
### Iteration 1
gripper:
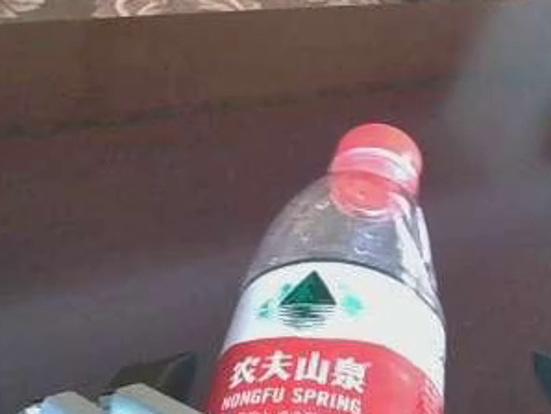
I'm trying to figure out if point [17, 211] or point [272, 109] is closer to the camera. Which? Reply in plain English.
Comparing point [17, 211] with point [272, 109], the nearer to the camera is point [17, 211].
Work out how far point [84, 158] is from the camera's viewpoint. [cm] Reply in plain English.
The picture puts point [84, 158] at a depth of 28.9 cm.
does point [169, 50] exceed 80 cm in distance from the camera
No.

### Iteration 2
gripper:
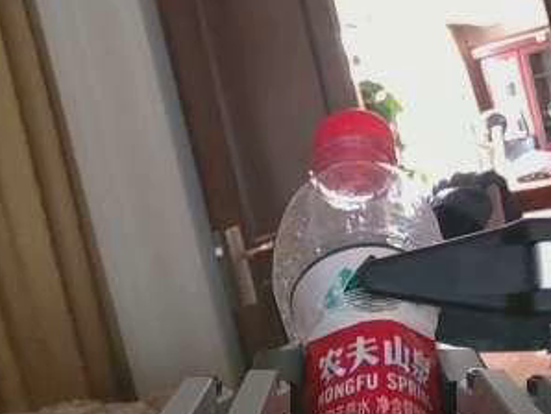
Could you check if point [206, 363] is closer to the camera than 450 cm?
Yes.
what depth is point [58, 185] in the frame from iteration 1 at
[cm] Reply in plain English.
Point [58, 185] in the frame from iteration 1 has a depth from the camera of 27.6 cm.
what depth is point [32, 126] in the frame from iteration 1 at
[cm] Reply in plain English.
From the look of it, point [32, 126] in the frame from iteration 1 is 29.5 cm from the camera.
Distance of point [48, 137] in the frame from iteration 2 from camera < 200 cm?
No.
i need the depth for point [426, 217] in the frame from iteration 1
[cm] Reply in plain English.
Point [426, 217] in the frame from iteration 1 lies at roughly 30.4 cm from the camera.
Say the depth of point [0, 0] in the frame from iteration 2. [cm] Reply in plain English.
The distance from the camera to point [0, 0] in the frame from iteration 2 is 283.2 cm.
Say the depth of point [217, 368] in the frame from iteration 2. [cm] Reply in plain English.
The range from the camera to point [217, 368] in the frame from iteration 2 is 226.5 cm.
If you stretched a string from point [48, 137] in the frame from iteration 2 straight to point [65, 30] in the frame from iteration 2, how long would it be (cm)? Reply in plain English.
The straight-line distance between point [48, 137] in the frame from iteration 2 and point [65, 30] in the frame from iteration 2 is 60.5 cm.
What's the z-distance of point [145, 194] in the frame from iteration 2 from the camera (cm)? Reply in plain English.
The camera is separated from point [145, 194] in the frame from iteration 2 by 232.1 cm.
